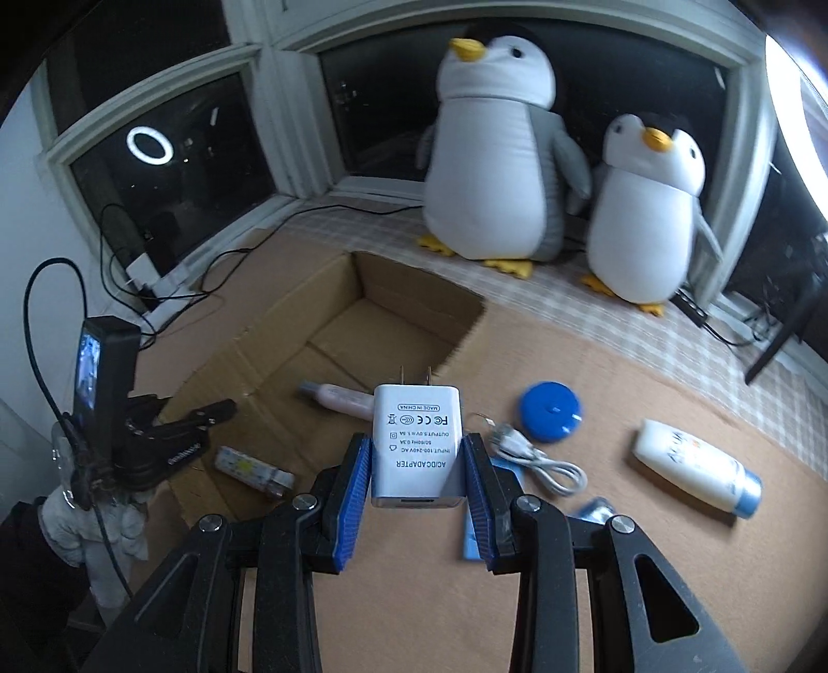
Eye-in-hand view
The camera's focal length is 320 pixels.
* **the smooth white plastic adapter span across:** 32 millimeters
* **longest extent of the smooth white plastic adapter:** 47 millimeters
